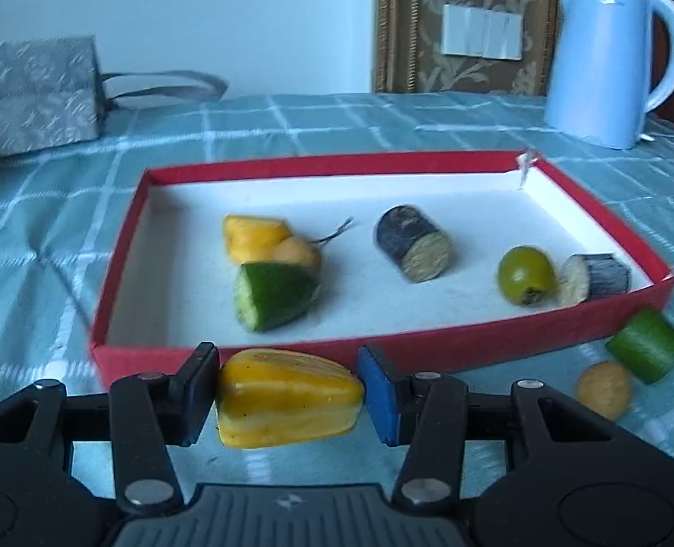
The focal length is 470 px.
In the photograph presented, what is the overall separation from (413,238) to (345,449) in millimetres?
123

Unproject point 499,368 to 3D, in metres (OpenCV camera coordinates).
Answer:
(0.080, 0.047, 0.219)

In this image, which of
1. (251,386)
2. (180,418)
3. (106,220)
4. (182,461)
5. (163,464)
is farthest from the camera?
(106,220)

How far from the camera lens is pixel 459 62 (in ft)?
2.480

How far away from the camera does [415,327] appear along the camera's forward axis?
0.241m

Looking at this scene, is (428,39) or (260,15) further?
(428,39)

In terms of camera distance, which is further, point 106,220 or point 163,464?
point 106,220

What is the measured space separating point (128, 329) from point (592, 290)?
0.243 metres

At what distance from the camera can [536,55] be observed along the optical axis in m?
0.793

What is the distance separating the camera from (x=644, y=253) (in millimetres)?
259

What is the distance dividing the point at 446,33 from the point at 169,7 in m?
0.459

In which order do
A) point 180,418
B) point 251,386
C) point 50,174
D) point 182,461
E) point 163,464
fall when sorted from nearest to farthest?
point 163,464 → point 180,418 → point 251,386 → point 182,461 → point 50,174

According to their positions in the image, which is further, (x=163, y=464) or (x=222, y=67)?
(x=222, y=67)

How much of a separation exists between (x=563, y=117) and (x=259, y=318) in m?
0.553

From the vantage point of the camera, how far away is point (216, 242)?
0.963ft

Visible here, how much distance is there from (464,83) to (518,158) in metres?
0.476

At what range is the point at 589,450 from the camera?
69 millimetres

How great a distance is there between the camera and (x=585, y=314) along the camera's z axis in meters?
0.213

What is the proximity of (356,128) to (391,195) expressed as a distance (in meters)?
0.186

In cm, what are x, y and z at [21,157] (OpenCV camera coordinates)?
(-33.6, -12.0, 41.2)

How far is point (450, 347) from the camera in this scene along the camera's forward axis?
200mm

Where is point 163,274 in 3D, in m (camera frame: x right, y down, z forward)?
(-0.100, 0.001, 0.262)

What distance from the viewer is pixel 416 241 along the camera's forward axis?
10.05 inches
